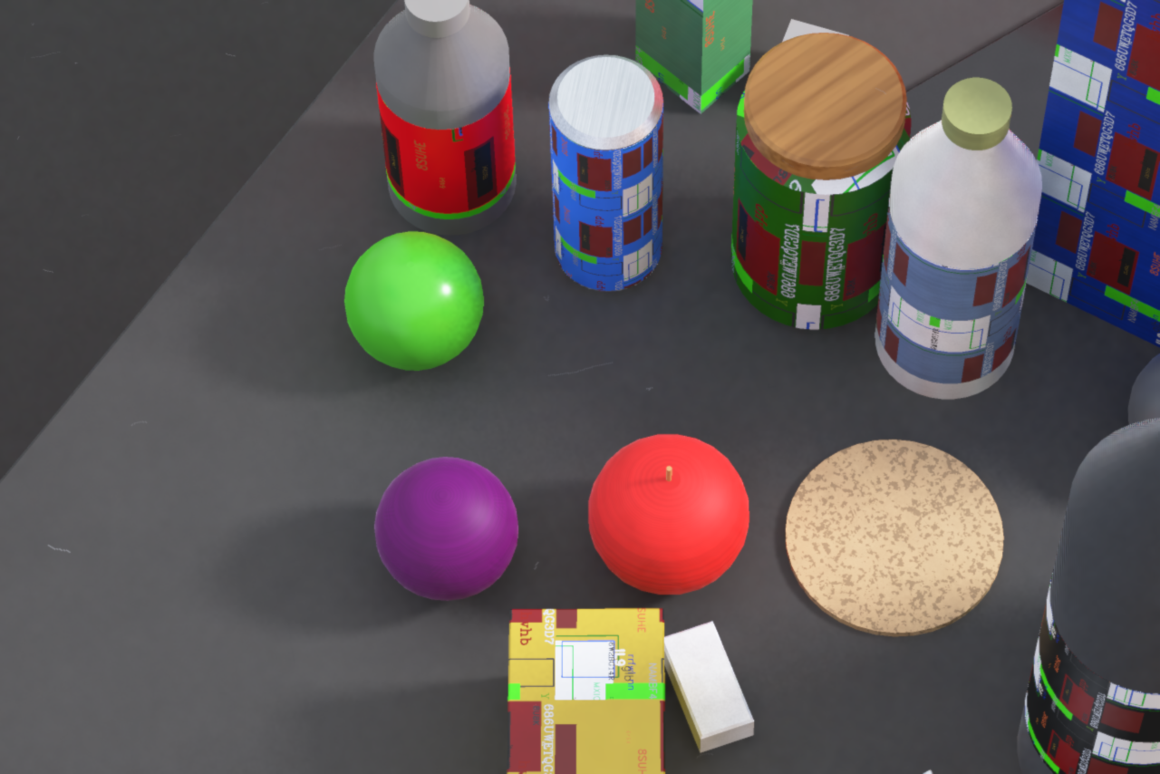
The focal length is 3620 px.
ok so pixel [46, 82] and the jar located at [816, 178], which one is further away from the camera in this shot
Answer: Pixel [46, 82].
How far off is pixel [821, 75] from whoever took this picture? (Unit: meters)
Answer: ~1.66 m.
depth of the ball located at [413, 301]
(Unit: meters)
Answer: ~1.70 m.
